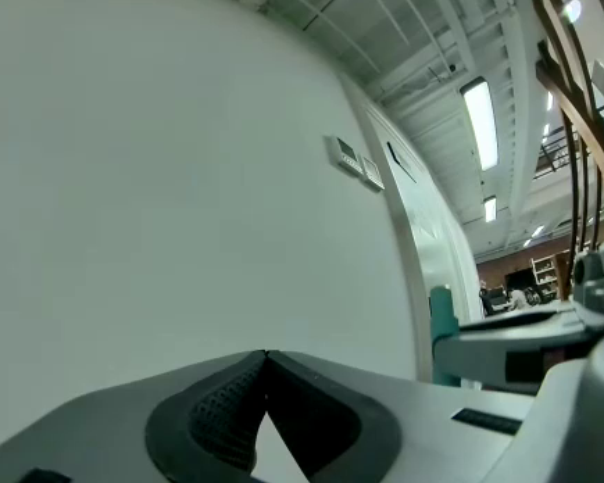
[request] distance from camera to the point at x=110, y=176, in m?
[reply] 0.140 meters
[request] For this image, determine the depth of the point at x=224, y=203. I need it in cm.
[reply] 21.9 centimeters
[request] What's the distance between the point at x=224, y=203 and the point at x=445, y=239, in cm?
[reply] 151.4 centimeters
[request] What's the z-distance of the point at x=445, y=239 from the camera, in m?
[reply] 1.315 meters
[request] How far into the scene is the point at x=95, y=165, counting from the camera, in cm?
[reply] 13.1 centimeters
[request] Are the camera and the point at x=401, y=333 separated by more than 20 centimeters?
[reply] Yep
